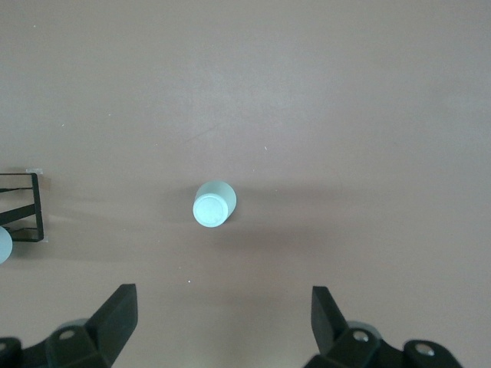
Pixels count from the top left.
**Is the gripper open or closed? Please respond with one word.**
Open

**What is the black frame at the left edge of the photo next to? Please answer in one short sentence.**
The black frame is next to a pale blue rounded object that is partly cut off by the photo's edge.

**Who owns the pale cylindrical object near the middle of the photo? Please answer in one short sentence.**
The photo does not show who owns it, so I cannot tell.

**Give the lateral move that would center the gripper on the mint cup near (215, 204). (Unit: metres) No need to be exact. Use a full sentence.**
The left-right offset of the mint cup near (215, 204) with respect to the end effector is 0.04 m to the left.

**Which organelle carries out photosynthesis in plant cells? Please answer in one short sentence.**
Photosynthesis in plant cells is carried out by the chloroplast.

